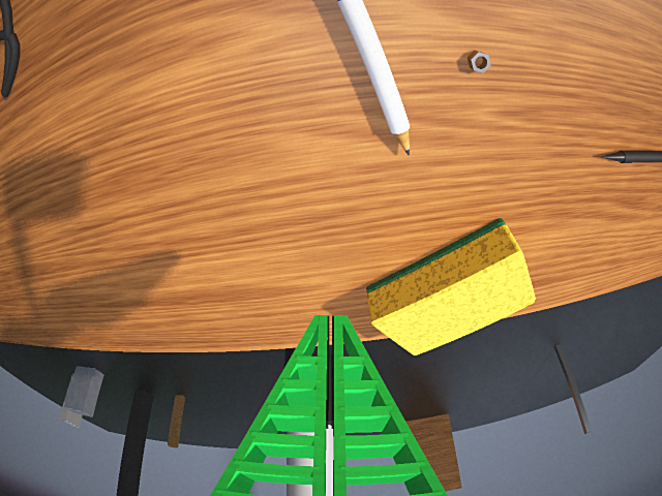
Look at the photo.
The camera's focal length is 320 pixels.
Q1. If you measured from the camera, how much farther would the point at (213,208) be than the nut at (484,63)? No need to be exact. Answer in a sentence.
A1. The depth of the point at (213,208) exceeds that of the nut at (484,63) by 59 mm.

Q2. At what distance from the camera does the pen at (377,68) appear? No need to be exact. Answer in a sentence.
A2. The distance from the camera to the pen at (377,68) is 123 mm.

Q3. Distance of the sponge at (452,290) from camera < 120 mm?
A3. No.

